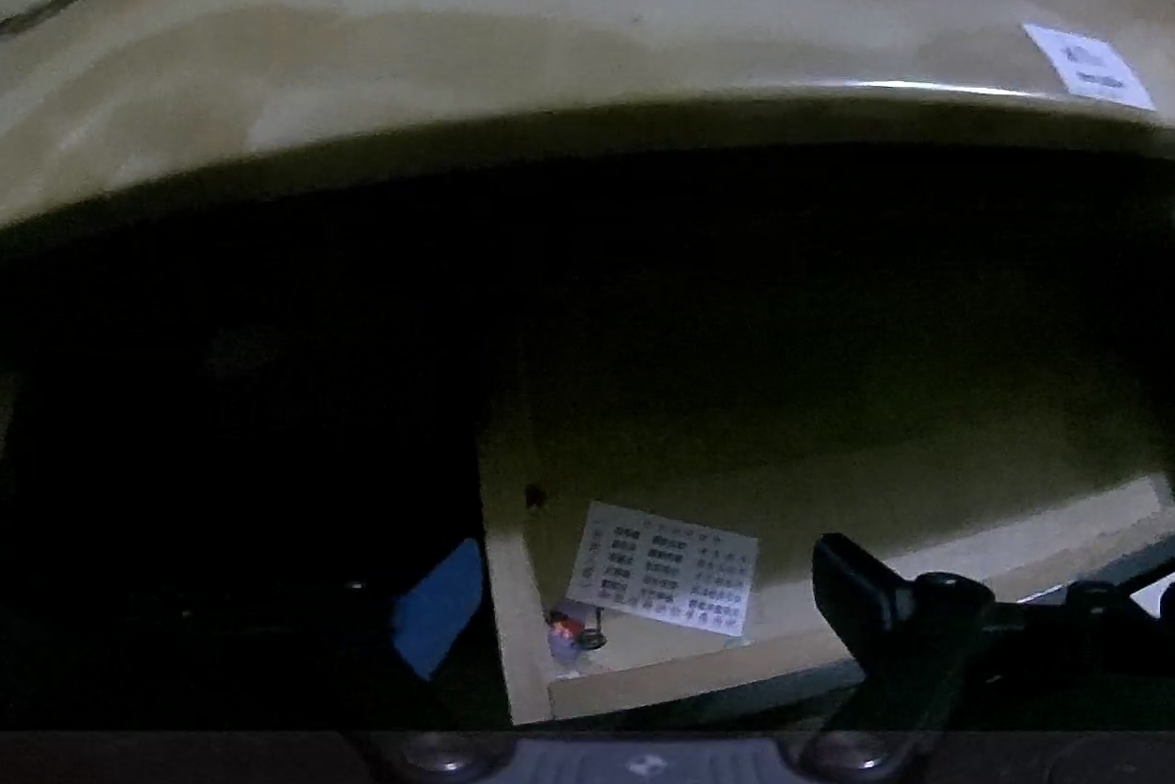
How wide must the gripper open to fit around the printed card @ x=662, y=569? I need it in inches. Somewhere near 2.1 inches.
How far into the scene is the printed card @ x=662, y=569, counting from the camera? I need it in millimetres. The depth is 342 millimetres.
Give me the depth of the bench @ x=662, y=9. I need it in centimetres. The depth is 15.0 centimetres.
